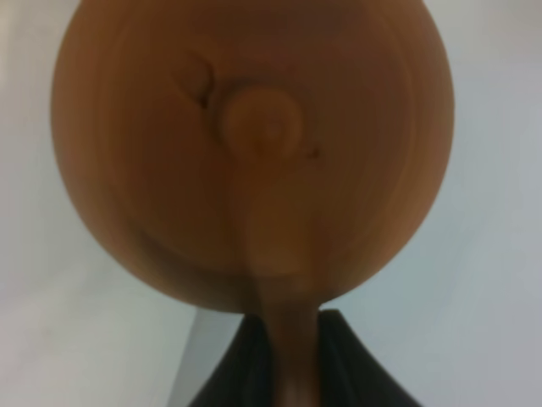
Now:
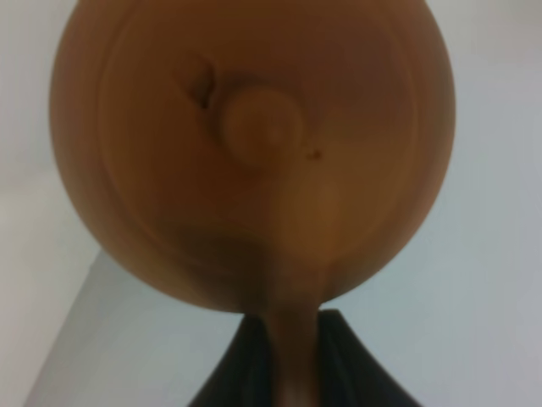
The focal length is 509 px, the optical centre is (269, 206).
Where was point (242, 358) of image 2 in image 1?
on the gripper
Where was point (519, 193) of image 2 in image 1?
out of view
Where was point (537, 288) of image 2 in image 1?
out of view
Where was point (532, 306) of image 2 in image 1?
out of view
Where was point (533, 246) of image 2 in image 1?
out of view
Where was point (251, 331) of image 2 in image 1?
on the gripper
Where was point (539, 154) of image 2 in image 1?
out of view
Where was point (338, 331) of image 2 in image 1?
on the gripper
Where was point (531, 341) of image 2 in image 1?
out of view
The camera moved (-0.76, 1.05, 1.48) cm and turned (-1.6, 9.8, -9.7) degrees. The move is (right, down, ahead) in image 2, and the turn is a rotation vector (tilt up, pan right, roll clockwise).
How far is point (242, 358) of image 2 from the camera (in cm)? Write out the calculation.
Match in image 1: it moves with the camera, so can't triangulate
Depth ≈ 9.4 cm
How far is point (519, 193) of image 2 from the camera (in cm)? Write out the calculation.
Match in image 1: out of view, so can't triangulate
Depth ≈ 23.3 cm
